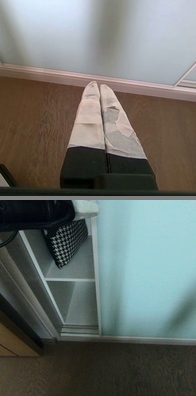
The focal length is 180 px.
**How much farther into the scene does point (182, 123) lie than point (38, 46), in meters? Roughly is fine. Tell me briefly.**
Estimated 0.21 metres.

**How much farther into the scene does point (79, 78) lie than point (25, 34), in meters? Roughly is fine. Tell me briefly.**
Estimated 0.21 metres.

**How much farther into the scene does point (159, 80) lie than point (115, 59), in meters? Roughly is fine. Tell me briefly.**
Estimated 0.11 metres.

